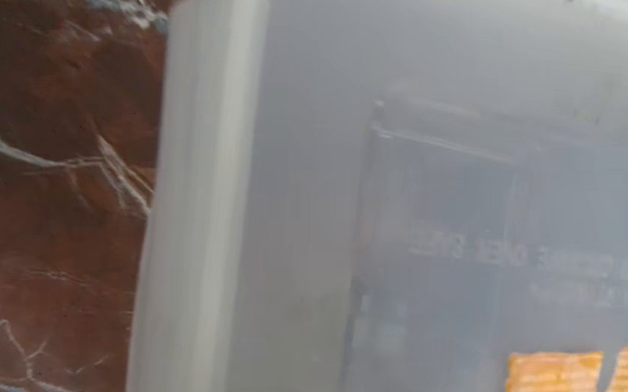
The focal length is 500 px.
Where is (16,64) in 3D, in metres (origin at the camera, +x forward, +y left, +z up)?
(0.136, 0.081, 0.033)

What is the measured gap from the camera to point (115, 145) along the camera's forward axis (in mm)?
148

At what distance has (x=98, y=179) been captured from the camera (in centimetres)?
14.5

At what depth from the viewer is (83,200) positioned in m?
0.144

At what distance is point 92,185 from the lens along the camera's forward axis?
145mm

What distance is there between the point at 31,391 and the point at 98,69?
90mm

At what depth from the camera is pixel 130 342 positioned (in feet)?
0.489

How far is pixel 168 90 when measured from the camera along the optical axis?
15.3cm

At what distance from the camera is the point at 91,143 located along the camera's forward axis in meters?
0.145

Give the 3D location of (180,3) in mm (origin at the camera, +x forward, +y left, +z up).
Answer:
(154, 40, 52)

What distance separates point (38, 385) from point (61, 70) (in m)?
0.085

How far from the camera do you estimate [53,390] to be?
139 millimetres

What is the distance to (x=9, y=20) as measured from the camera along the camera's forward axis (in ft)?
0.444

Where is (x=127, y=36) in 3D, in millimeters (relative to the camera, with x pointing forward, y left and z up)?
(149, 55, 43)
